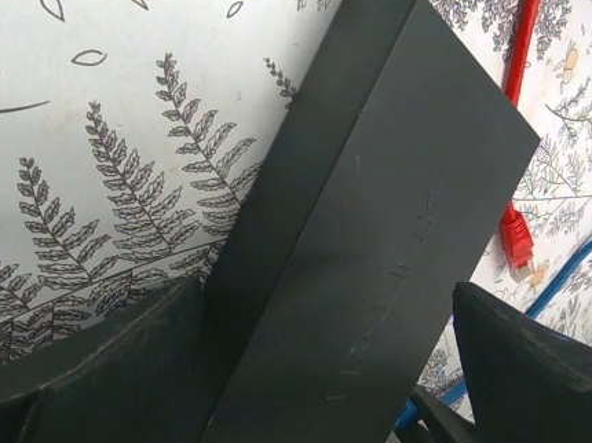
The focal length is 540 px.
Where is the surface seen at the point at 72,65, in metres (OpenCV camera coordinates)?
(-0.045, -0.032, 0.113)

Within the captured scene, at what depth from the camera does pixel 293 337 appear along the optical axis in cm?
15.1

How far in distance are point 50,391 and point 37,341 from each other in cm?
6.3

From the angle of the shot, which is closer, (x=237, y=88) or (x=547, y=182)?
(x=237, y=88)

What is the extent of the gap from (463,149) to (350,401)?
0.303ft

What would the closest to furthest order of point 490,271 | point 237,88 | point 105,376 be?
point 105,376
point 237,88
point 490,271

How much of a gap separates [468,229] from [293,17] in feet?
0.320

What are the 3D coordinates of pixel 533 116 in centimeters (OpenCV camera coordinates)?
(11.0, -4.9, 24.3)

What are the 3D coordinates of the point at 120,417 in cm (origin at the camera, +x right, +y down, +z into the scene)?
(-3.1, 3.5, 9.7)

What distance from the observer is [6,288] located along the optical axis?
0.398 feet

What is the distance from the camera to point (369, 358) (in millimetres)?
180

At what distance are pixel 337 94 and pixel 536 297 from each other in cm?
25.3

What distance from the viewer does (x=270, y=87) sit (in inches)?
5.71

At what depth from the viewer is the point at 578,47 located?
0.247 m

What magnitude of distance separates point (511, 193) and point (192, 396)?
13.7 centimetres

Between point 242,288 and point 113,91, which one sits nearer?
point 113,91

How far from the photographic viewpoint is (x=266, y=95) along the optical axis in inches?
5.73

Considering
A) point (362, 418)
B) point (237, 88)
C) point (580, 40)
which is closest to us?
point (237, 88)

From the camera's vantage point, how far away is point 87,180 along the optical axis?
123 mm

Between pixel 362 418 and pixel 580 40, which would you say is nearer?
pixel 362 418

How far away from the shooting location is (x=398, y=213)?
160 mm

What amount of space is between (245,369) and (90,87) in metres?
0.079

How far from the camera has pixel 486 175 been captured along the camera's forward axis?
0.185m
